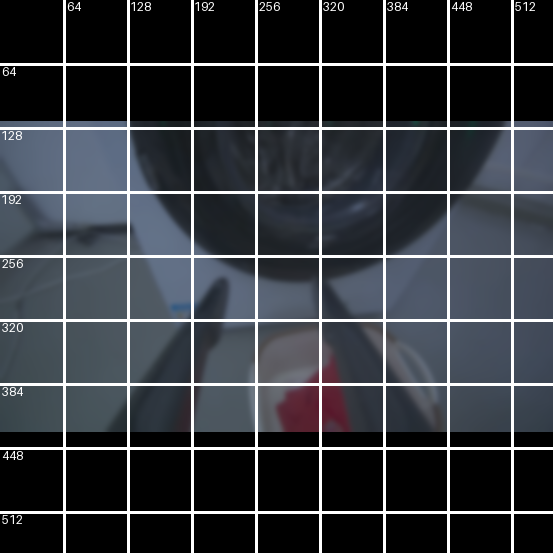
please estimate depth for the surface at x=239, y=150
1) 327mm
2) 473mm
1
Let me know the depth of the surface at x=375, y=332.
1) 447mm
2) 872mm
1
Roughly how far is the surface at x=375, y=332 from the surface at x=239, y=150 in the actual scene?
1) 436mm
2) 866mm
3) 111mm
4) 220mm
1
